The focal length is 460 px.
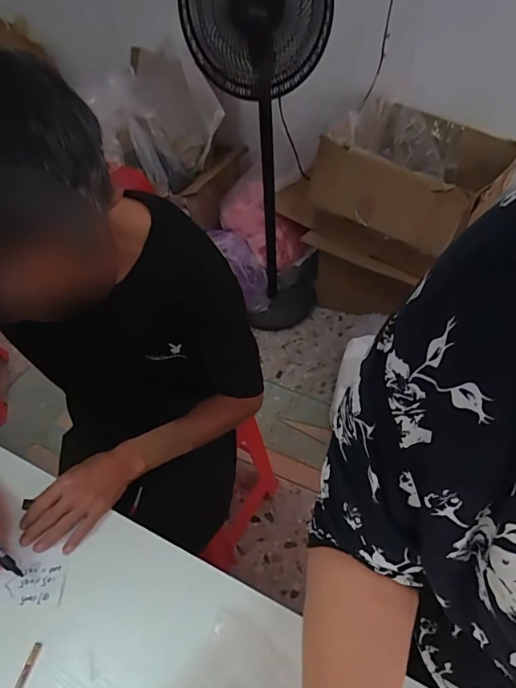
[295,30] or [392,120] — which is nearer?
[295,30]

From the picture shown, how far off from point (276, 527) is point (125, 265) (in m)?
0.984

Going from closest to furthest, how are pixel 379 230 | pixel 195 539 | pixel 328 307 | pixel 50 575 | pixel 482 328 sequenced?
pixel 482 328, pixel 50 575, pixel 195 539, pixel 379 230, pixel 328 307

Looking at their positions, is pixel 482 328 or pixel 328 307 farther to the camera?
pixel 328 307

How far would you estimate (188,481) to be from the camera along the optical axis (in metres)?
0.798

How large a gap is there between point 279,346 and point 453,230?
70.5 centimetres

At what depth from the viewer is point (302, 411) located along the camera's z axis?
5.073 feet

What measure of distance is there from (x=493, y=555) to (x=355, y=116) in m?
1.564

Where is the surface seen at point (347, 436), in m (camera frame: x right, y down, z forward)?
(0.060, 0.063, 0.300)

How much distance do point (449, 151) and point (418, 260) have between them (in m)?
0.466

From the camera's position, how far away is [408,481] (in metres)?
0.261

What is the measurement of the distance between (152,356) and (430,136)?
55.08 inches

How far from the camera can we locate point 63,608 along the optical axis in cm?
50.8

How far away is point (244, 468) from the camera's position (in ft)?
4.611

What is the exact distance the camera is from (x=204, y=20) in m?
1.263

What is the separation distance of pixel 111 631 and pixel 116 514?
140 mm

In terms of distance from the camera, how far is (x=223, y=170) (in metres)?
1.899

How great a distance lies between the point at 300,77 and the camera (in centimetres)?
129.4

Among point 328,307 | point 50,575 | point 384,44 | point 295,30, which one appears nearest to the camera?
point 50,575

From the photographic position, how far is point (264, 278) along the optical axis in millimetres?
1825

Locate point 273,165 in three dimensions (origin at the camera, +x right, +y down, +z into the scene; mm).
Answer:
(55, -593, 1692)

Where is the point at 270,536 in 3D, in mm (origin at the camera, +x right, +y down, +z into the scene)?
(35, 570, 1285)

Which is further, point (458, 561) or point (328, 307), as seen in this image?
point (328, 307)
